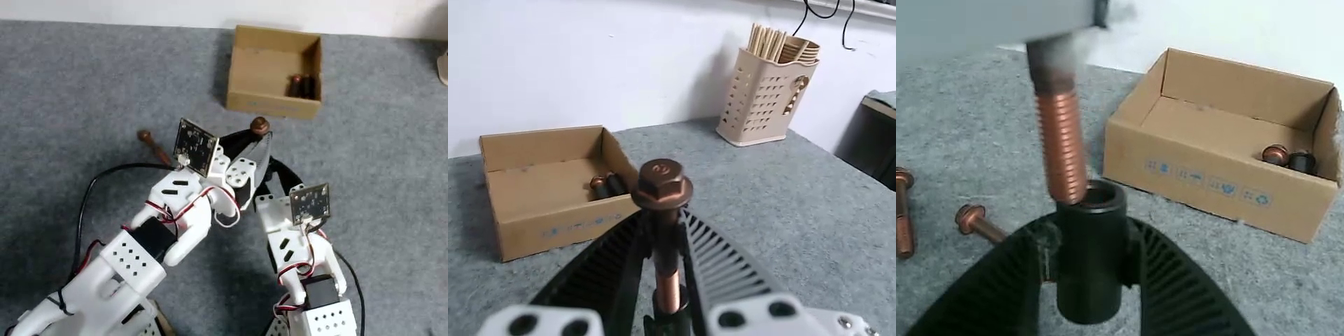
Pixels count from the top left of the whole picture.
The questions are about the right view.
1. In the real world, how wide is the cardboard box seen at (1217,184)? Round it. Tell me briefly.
Around 6 inches across.
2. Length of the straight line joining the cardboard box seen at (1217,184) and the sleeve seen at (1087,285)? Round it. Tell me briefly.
It's about 7 inches.
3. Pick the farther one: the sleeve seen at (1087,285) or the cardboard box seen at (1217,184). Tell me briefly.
It's the cardboard box.
